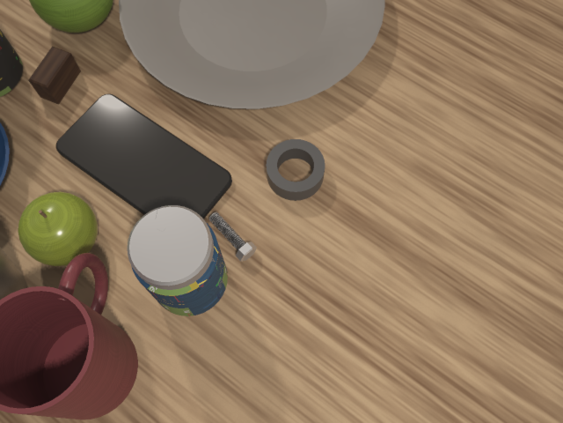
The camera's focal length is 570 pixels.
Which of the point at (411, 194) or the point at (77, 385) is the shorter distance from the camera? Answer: the point at (77, 385)
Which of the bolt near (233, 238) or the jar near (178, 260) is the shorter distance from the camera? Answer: the jar
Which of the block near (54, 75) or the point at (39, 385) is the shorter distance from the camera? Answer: the point at (39, 385)
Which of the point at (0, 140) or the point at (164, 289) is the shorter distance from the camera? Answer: the point at (164, 289)
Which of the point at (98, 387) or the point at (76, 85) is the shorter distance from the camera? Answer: the point at (98, 387)
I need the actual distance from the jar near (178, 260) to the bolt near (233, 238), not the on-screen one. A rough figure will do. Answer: 10 centimeters
